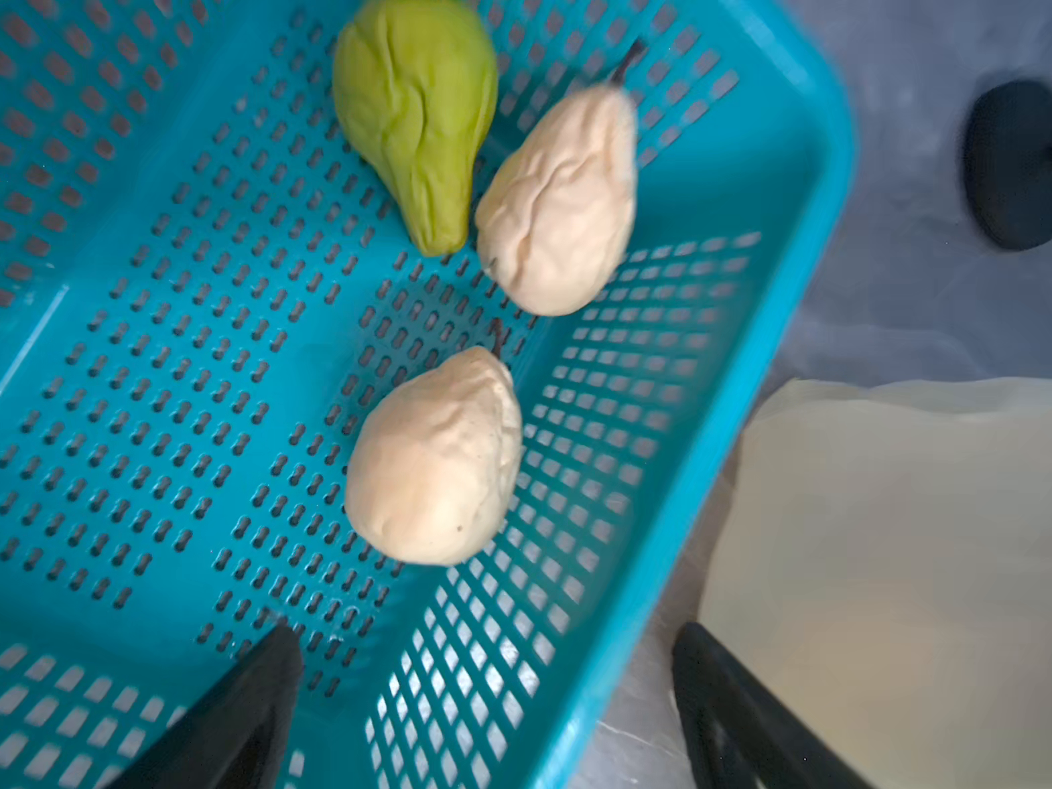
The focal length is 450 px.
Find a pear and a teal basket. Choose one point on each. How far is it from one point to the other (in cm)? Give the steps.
Pear: at (417, 76), depth ≈ 15.8 cm
Teal basket: at (153, 299), depth ≈ 19.1 cm
Difference across the image ≈ 13.5 cm
Depth difference = 19.1 - 15.8 = 3.3 cm
Distance = √(difference across the image² + depth difference²) = √(13.5² + 3.3²) = 13.9 cm
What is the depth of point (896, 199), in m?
0.318
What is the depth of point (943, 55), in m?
0.327
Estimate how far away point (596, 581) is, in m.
0.152
